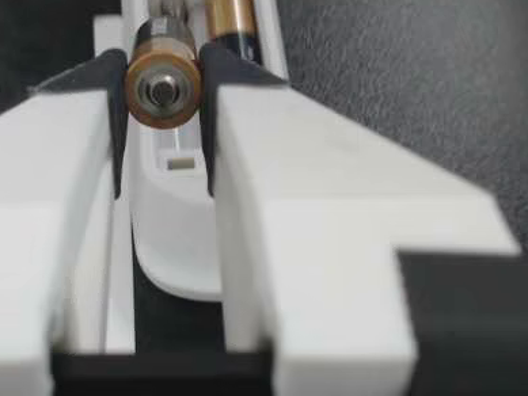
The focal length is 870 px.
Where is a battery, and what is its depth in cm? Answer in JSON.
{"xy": [230, 16], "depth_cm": 24.7}
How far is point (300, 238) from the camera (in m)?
0.064
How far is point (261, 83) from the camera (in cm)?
10.3
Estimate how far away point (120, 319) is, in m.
0.225
